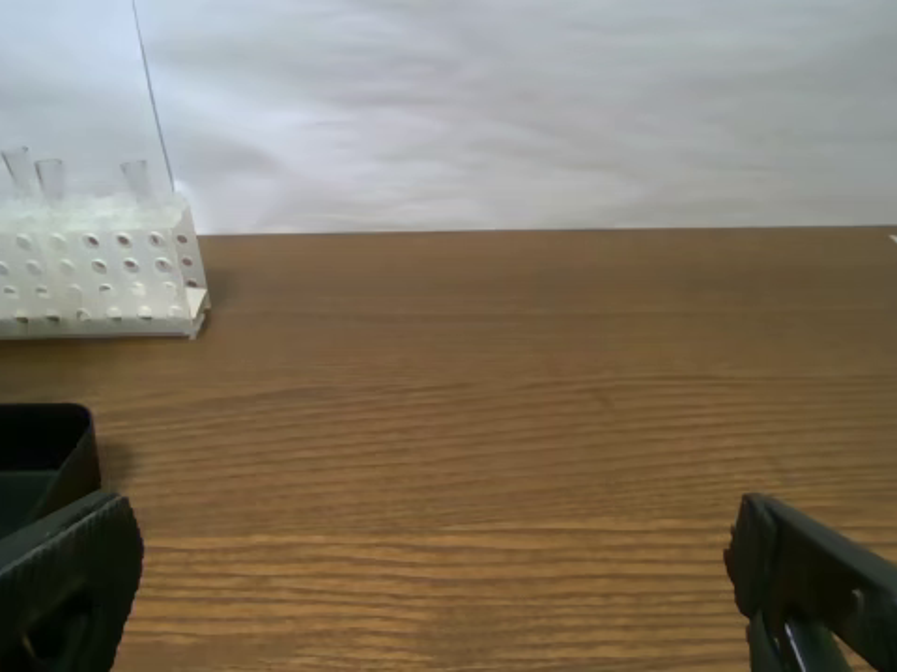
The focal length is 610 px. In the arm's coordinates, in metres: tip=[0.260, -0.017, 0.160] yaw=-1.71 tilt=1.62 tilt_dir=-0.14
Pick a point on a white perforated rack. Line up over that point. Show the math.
White perforated rack: at (60, 277)
Going straight down, the gripper lands: below the picture
Error right in the picture ~ -0.281 m
Error up in the picture ~ 0.300 m
Picture right, in the arm's axes = (cos(yaw), sin(yaw)) = (cos(-1.71), sin(-1.71)) = (-0.139, -0.990)
Picture up, in the arm's axes = (-sin(yaw), cos(yaw)) = (0.990, -0.139)
Move = error right * picture right + error up * picture up = -0.281 * (-0.139, -0.990) + 0.300 * (0.990, -0.139) = (0.336, 0.236) m
Goal = tip + move = (0.260, -0.017) + (0.336, 0.236) = (0.596, 0.219) m
Length of the move = sqrt(0.336**2 + 0.236**2) = 0.411 m
Lined up already (within 0.02 m)? 0.411 >= 0.02, so no
